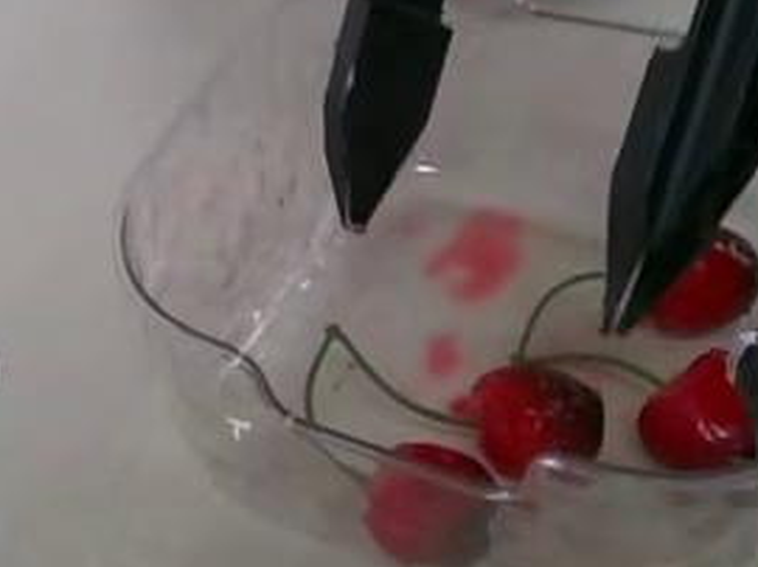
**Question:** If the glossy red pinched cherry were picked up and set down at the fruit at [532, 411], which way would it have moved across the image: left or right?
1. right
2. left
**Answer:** 2

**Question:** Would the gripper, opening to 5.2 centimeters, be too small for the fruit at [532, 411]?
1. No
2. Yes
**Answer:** 1

